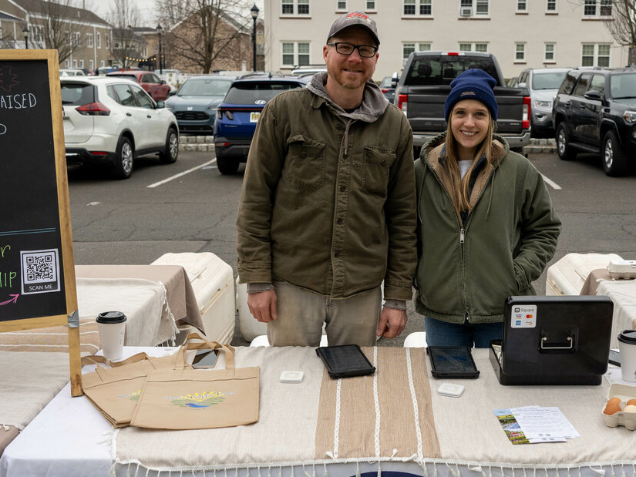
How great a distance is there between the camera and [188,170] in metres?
13.5

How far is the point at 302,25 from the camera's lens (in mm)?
44098

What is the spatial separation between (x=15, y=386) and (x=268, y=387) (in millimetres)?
870

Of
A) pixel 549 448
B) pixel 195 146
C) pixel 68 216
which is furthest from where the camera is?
pixel 195 146

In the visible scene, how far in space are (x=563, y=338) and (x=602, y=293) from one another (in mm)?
1394

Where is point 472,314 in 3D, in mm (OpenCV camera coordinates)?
(600, 297, 2853)

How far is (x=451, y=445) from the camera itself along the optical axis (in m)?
2.15

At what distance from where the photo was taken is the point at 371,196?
2.79m

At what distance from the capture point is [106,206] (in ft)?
34.0

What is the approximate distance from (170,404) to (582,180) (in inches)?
420

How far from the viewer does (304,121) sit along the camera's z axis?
2.77 metres

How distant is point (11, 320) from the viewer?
2.63 m

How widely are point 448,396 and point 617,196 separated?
9058 millimetres

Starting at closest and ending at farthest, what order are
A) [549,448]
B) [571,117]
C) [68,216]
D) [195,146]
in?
1. [549,448]
2. [68,216]
3. [571,117]
4. [195,146]

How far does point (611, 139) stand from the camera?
11947mm

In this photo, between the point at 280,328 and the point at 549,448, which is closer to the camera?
the point at 549,448

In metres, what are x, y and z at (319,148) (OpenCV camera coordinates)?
(0.01, -0.33, 2.75)

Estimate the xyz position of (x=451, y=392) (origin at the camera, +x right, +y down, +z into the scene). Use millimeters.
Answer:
(447, 517, 2461)

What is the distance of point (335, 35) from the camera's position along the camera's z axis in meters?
2.67

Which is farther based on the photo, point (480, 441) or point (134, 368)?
point (134, 368)

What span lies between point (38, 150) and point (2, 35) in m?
62.6

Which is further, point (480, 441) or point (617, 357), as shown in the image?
point (617, 357)

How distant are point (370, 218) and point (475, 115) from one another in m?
0.56
